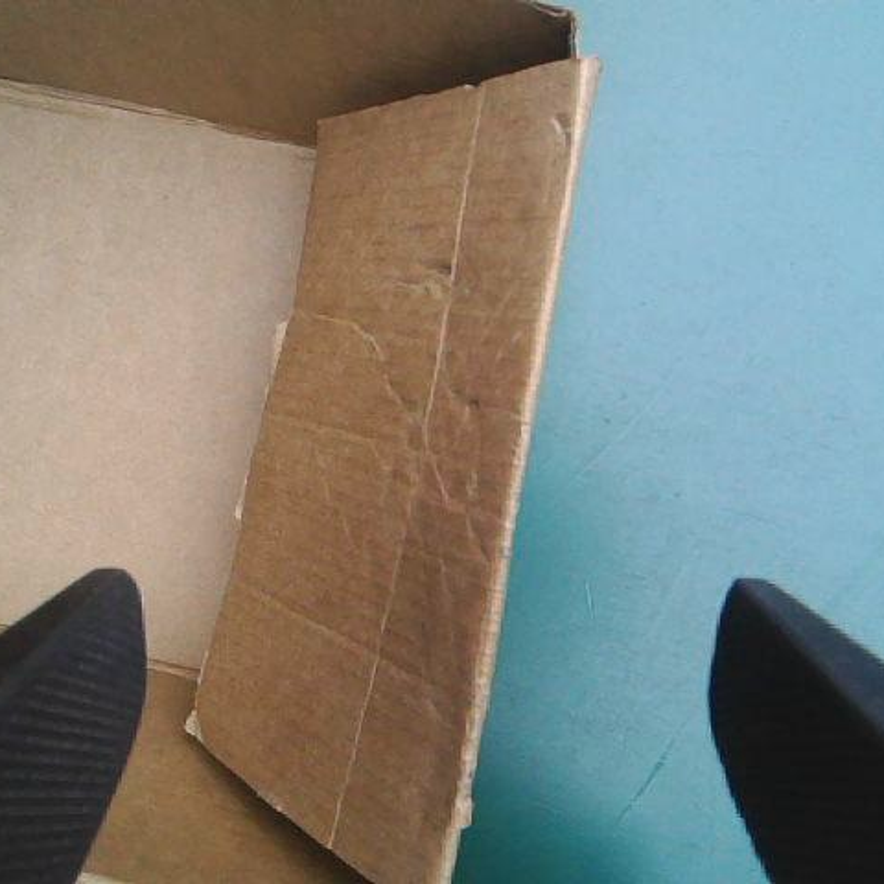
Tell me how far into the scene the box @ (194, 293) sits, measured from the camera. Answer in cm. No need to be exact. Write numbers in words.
thirty centimetres
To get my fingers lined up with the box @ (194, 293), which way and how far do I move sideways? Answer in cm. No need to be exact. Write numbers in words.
left: eight centimetres
